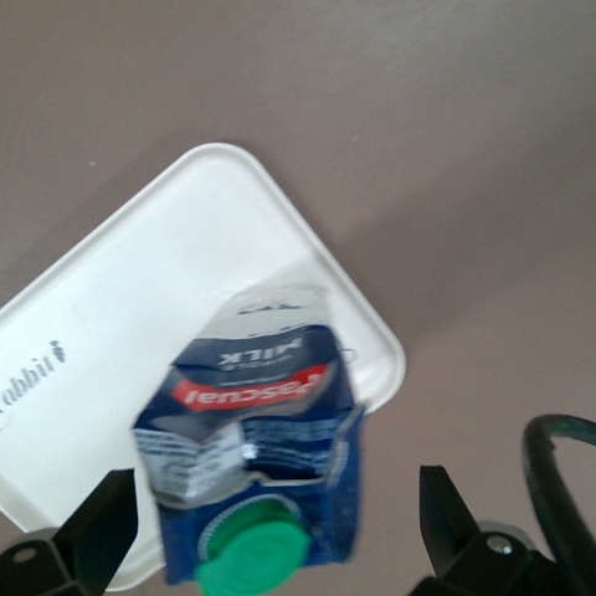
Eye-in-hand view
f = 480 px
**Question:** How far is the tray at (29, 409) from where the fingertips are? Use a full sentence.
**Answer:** The gap from the gripper tips to the tray at (29, 409) is around 0.252 meters.

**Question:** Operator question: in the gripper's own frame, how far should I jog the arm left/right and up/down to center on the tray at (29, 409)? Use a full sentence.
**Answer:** It's 0.184 meters left and 0.036 meters down in the gripper's frame.

